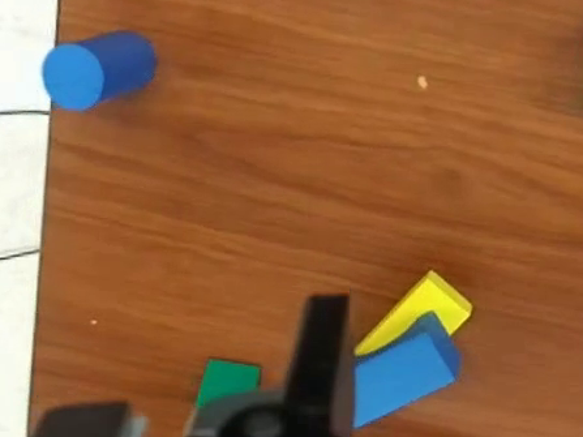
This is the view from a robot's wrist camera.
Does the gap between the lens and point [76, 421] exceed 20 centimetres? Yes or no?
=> no
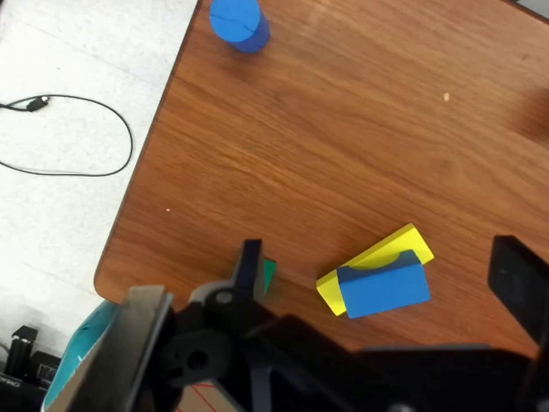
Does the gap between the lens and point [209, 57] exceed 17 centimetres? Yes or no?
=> yes
